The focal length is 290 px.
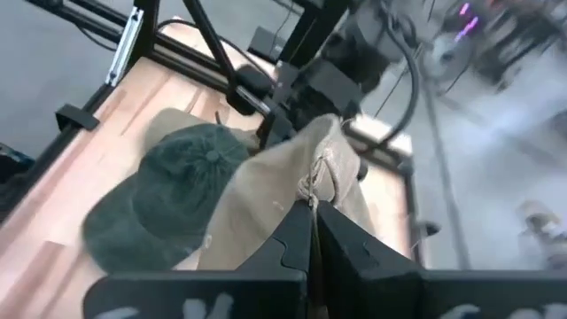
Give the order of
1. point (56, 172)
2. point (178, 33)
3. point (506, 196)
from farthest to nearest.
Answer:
1. point (506, 196)
2. point (178, 33)
3. point (56, 172)

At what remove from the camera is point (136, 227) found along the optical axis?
15.64 inches

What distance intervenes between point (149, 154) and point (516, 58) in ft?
16.92

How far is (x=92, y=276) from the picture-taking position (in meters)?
0.39

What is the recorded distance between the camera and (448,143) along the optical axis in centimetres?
278.6

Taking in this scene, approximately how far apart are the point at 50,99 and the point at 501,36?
4.97m

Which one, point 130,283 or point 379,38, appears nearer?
point 130,283

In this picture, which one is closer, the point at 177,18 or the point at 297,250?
the point at 297,250

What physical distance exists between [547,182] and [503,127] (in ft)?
2.60

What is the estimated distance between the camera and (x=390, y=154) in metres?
0.81

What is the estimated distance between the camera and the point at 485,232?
7.572ft

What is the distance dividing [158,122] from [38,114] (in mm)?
1049

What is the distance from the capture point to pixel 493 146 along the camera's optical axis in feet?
10.41

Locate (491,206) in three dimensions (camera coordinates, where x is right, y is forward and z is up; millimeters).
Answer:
(1849, 2548, -397)

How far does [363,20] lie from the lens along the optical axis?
0.28 meters

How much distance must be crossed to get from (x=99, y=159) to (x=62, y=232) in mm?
125

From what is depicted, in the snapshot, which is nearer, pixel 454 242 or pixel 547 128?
pixel 454 242

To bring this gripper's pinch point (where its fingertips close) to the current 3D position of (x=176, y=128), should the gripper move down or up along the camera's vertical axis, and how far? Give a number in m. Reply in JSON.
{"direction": "up", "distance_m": 0.081}

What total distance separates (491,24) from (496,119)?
1.28 metres

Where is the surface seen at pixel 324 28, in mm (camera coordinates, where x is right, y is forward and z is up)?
(152, 1077, 498)

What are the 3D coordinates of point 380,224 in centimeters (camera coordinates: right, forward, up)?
(22.6, 67.6, -14.8)

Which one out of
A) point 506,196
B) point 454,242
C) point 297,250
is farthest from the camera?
point 506,196

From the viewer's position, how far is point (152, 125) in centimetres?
54.2

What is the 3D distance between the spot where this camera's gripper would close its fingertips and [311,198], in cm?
0.8

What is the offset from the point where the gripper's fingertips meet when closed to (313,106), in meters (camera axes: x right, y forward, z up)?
(0.020, 0.199, 0.077)

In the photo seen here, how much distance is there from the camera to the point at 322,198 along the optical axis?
0.361 feet

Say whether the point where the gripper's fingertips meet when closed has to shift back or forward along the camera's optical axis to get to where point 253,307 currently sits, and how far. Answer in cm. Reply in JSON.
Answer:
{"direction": "back", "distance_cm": 7.2}
